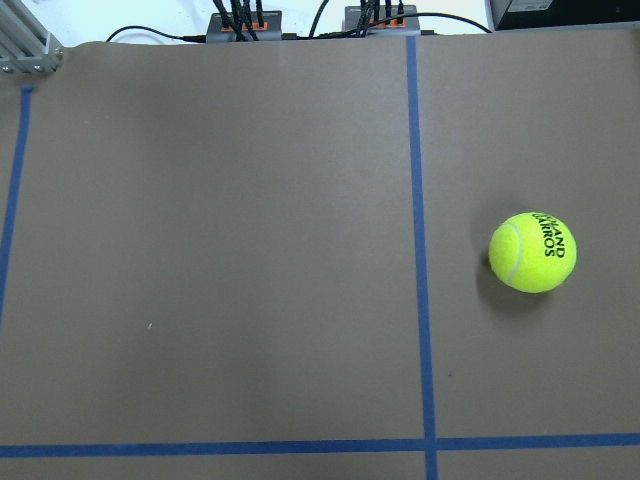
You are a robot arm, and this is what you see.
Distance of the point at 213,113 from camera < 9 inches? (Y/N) N
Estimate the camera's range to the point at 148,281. 17 inches
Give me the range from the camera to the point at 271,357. 16 inches
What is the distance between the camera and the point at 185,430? 16 inches
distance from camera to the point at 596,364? 16 inches
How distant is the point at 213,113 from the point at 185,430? 12 inches
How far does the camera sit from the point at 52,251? 17 inches
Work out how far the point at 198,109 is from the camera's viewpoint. 19 inches
